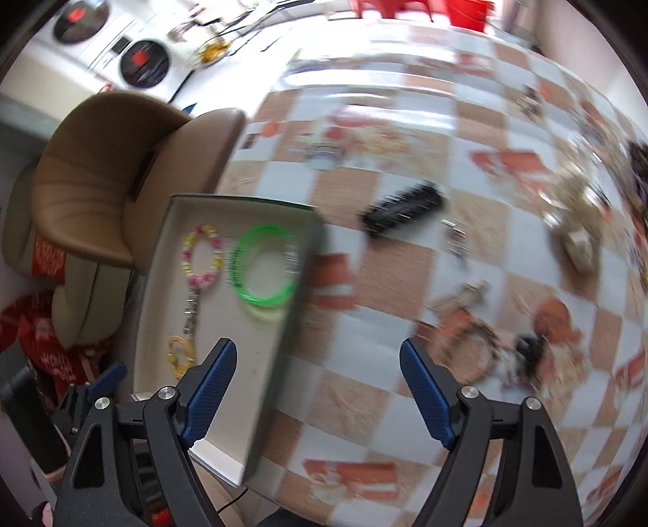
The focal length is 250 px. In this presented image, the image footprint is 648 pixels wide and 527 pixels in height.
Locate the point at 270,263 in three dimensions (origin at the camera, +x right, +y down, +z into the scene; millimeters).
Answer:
(-46, -13, 239)

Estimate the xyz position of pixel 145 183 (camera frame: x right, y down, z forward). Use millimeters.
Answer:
(-508, -277, 570)

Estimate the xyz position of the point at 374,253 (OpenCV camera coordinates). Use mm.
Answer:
(49, -21, 214)

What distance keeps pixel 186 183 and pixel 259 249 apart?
1.300 ft

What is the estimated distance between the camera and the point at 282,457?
21.1 cm

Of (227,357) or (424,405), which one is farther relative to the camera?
(227,357)

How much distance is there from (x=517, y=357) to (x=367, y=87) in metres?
0.34

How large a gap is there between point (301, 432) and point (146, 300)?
248 mm

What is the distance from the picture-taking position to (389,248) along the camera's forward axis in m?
0.21

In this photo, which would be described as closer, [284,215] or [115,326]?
[284,215]

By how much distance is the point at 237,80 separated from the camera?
1.19 meters

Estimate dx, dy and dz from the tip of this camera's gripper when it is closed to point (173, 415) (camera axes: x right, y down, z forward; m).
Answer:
(-0.051, 0.012, -0.063)

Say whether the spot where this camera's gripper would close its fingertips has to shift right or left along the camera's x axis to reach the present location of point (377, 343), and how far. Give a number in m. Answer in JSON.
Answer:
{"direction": "right", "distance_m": 0.049}

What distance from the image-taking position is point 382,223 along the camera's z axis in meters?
0.21

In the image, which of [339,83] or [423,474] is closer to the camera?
[423,474]

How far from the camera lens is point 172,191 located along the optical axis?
1.661 ft

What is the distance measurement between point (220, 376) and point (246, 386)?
0.15m

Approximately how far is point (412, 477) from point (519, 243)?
24.0 cm

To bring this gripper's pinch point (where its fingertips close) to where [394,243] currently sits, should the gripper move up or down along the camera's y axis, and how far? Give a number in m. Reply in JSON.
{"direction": "up", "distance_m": 0.066}

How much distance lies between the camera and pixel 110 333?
3.275ft

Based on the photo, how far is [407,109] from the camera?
220 mm

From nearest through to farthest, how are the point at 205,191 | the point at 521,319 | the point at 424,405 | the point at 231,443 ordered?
the point at 424,405 < the point at 521,319 < the point at 231,443 < the point at 205,191

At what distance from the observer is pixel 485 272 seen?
17.9 centimetres

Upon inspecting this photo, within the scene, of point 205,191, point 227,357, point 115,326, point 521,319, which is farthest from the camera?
point 115,326

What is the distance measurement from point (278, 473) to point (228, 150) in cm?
60.5

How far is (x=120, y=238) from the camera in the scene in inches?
22.93

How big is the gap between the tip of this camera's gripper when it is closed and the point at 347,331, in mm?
87
